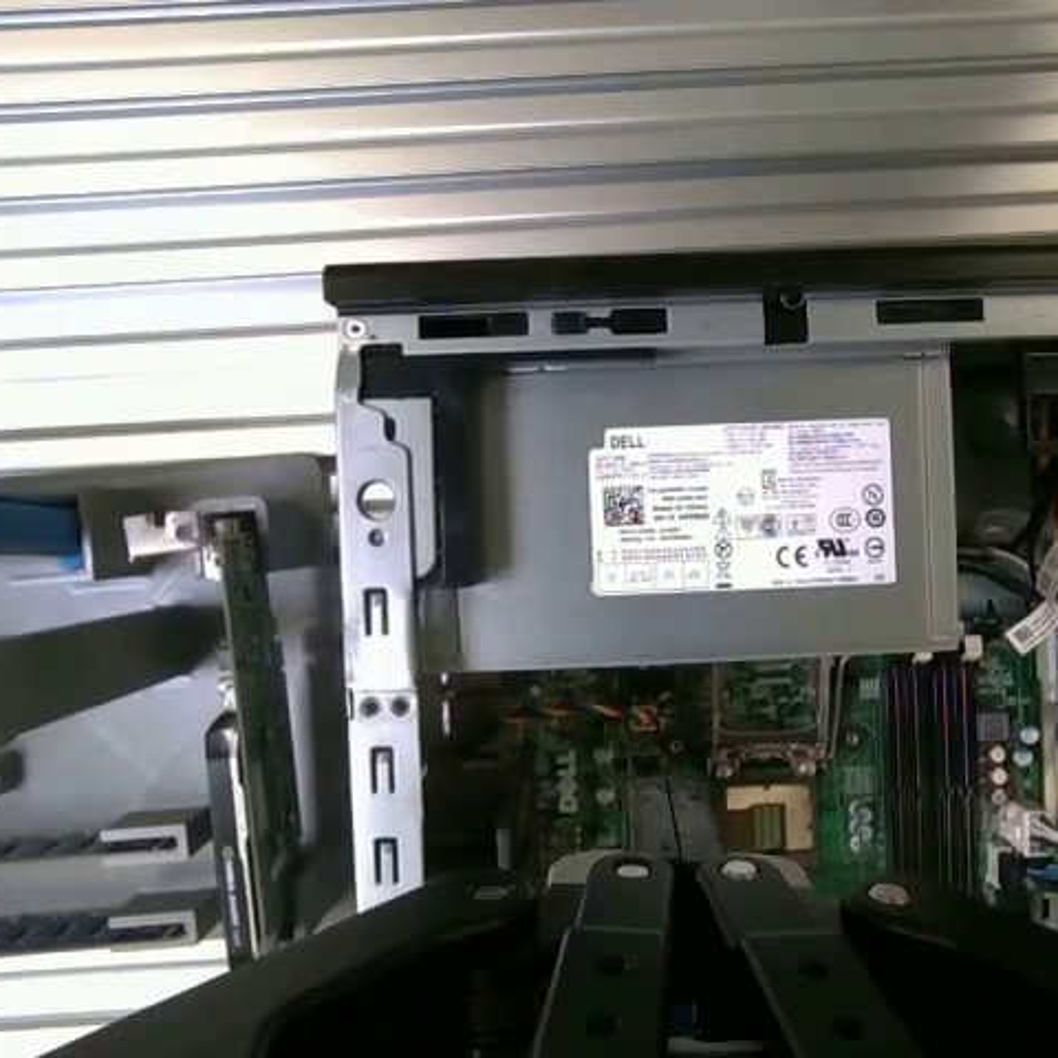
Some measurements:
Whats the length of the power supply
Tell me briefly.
Roughly 12.3 centimeters.
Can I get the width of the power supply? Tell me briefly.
Around 7.6 centimeters across.
